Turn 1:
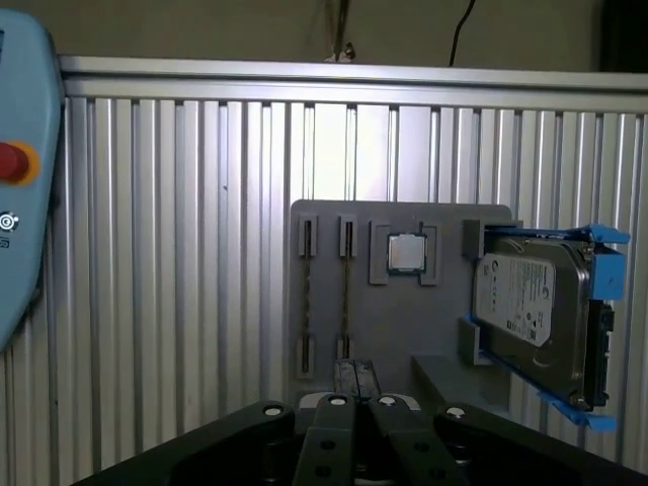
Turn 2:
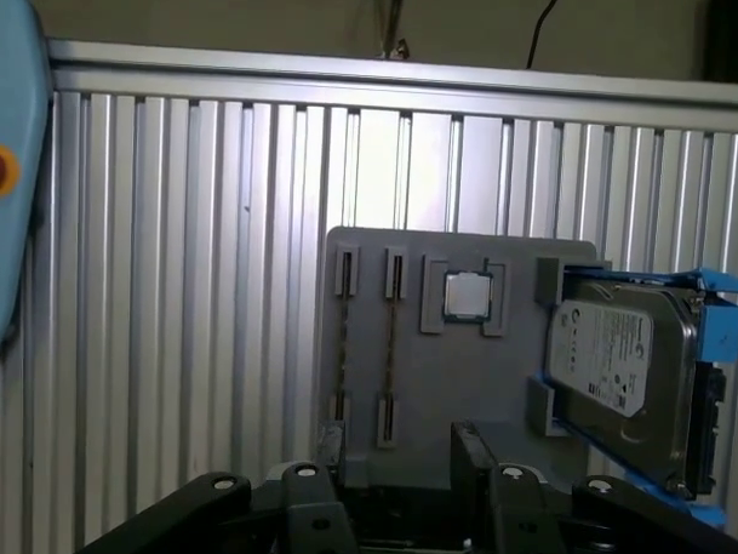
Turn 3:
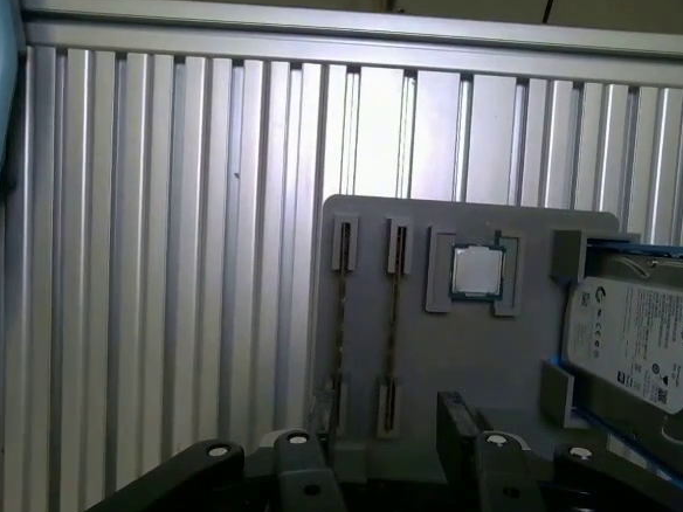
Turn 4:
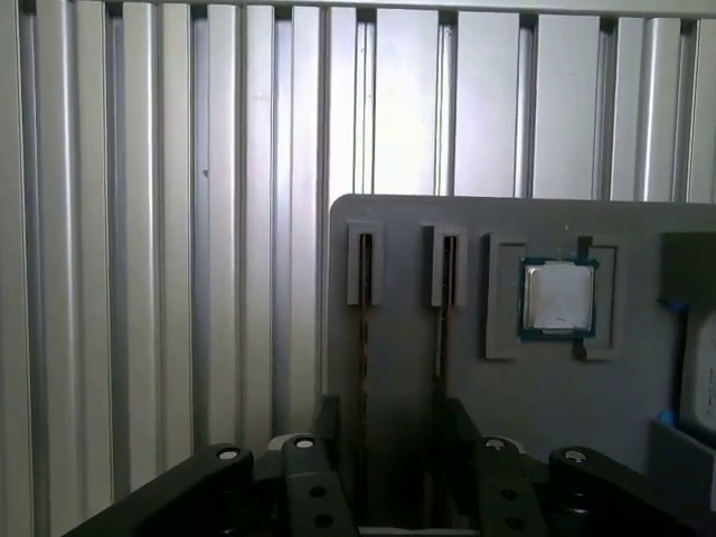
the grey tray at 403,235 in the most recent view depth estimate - 20.6 cm.
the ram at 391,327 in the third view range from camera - 31.6 cm.
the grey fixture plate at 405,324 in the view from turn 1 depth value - 37.4 cm.
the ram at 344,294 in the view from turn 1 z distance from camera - 36.9 cm.
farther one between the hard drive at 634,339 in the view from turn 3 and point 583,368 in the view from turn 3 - Point 583,368 in the view from turn 3.
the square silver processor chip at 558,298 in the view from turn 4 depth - 20.0 cm.
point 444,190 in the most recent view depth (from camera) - 21.4 cm.
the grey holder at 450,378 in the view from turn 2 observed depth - 36.4 cm.
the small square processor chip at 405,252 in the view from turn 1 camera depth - 35.9 cm.
